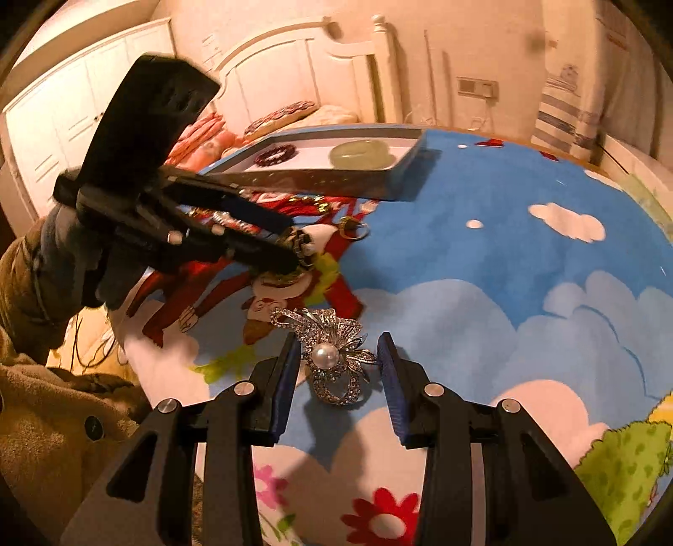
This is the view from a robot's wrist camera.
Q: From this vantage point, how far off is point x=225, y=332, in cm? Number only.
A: 15.7
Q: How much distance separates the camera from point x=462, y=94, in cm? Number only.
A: 78.9
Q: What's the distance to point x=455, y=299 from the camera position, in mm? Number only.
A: 141
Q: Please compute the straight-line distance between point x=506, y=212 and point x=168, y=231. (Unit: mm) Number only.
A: 248
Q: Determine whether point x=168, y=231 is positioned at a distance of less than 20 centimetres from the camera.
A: yes
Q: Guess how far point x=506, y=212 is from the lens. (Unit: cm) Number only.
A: 19.1
